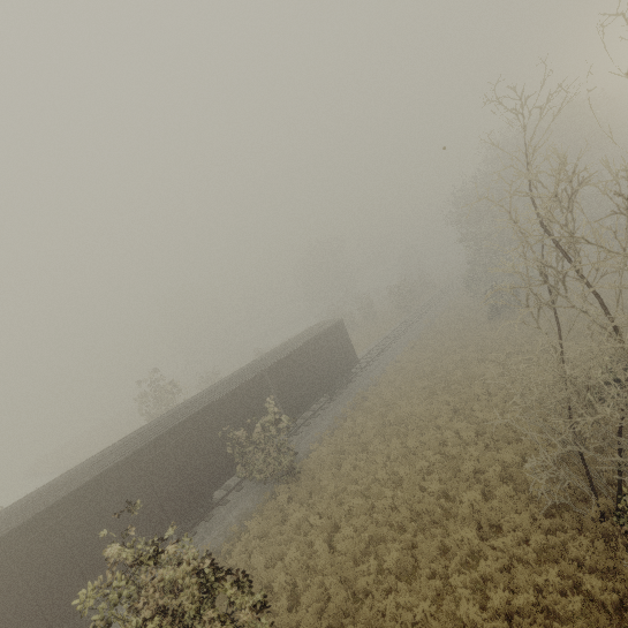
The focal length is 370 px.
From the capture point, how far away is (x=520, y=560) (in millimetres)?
10089

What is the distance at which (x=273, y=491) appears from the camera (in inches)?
689

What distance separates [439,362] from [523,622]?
751 inches

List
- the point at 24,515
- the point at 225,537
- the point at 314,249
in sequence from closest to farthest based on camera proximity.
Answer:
the point at 24,515, the point at 225,537, the point at 314,249

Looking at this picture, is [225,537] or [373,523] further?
[225,537]

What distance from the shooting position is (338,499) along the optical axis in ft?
49.2

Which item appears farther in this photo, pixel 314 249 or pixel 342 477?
pixel 314 249

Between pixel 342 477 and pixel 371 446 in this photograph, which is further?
pixel 371 446

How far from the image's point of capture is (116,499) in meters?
13.2

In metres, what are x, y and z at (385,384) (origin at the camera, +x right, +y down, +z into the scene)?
(4.89, 4.97, 25.68)

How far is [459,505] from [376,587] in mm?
3804

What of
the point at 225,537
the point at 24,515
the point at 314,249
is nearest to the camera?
the point at 24,515

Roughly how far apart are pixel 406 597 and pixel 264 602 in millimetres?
4334

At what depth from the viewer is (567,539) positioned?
10034 mm

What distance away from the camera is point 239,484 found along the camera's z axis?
18532 mm

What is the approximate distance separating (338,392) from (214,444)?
11677mm

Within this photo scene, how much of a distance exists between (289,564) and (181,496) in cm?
547

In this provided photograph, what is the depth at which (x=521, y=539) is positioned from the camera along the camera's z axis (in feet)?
34.5

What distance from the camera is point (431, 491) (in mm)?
13552
